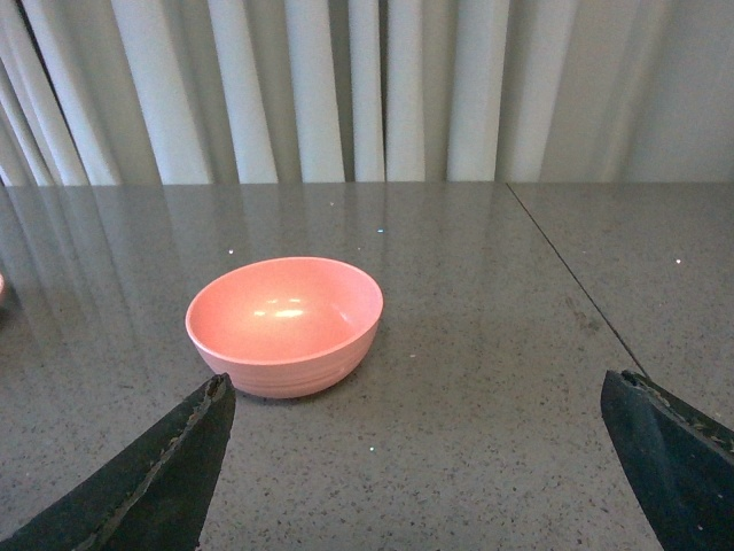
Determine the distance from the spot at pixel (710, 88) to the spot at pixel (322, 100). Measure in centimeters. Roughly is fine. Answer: They're about 57 centimeters apart.
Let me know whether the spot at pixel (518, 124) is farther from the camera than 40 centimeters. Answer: Yes
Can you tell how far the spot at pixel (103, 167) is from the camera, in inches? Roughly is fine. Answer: About 29 inches from the camera.
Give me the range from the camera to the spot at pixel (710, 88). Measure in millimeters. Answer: Depth: 659 millimeters.
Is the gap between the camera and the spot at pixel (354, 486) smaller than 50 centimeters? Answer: Yes
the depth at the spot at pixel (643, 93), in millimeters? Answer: About 689 millimeters.
